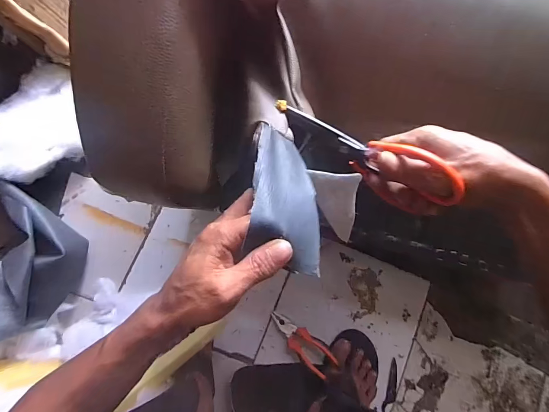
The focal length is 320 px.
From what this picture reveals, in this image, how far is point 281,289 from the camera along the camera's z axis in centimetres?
65.8

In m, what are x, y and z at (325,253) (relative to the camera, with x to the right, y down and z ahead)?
(0.109, 0.102, 0.679)

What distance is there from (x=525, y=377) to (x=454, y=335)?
0.169m

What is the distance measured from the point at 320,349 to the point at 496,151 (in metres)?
0.474

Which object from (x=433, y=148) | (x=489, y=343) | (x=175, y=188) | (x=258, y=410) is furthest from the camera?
(x=489, y=343)

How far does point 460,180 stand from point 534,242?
0.284 feet

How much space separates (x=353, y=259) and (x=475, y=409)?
39.9 centimetres

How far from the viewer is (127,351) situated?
0.867 ft

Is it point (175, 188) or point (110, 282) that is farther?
point (110, 282)

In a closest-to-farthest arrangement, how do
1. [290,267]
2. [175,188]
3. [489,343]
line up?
[290,267]
[175,188]
[489,343]

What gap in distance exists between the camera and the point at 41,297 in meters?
0.587

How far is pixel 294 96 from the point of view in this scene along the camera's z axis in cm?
34.3

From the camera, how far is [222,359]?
0.629m

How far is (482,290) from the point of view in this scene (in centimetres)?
66.7

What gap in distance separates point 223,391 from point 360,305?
32.0 centimetres

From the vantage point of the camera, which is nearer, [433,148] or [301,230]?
[301,230]

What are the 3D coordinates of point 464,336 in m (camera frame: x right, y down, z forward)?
(0.412, 0.282, 0.680)

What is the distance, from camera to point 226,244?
0.852 feet

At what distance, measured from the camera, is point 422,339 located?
2.188 feet

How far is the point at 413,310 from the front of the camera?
0.674 metres

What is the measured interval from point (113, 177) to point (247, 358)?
482mm

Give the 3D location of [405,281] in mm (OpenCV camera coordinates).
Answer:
(282, 163, 680)

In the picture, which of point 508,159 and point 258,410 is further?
point 258,410
